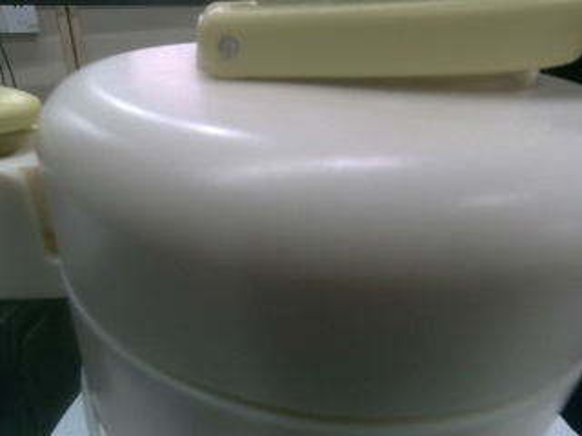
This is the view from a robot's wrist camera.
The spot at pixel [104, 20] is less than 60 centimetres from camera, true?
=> No
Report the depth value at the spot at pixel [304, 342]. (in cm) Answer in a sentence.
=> I'd estimate 4.7 centimetres.
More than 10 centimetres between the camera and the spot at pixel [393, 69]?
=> No
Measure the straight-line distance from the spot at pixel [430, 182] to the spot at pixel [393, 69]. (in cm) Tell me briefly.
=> Looks like 2.0 centimetres.
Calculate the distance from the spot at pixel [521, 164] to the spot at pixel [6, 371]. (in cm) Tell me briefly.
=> Just about 7.7 centimetres.
